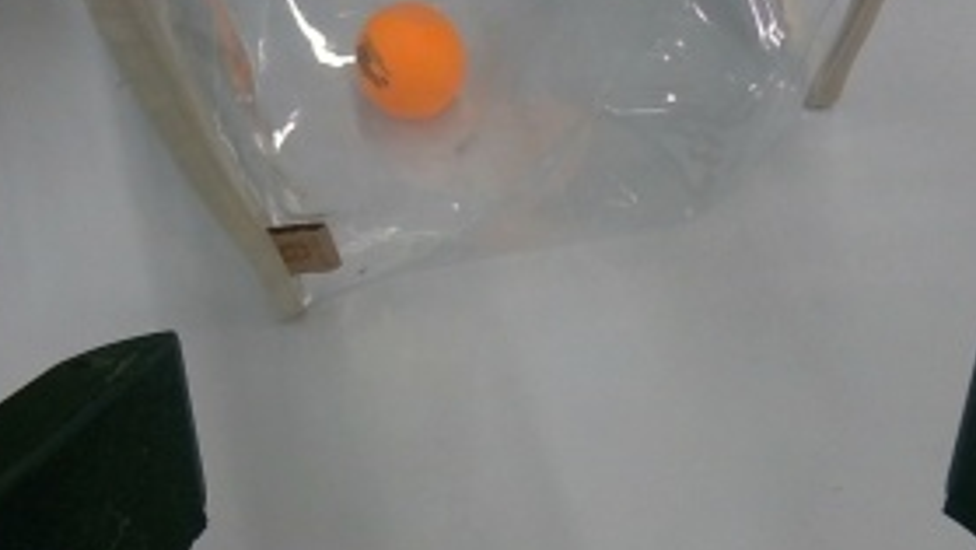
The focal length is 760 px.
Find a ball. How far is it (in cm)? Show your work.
Pixel: (411, 61)
Opposite edges: (355, 63), (467, 63)
Size in pixels = 467 - 355 = 112 px
True size ≈ 4.2 cm
Distance = focal length · true size / size in pixels = 760 · 4.2 / 112 = 28.5 cm
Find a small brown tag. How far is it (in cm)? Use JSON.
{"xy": [306, 250], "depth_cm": 23.9}
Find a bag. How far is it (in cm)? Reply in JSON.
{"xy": [585, 110], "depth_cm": 29.8}
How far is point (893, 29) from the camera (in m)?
0.31
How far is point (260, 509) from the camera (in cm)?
26.5
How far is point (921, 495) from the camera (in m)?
0.27
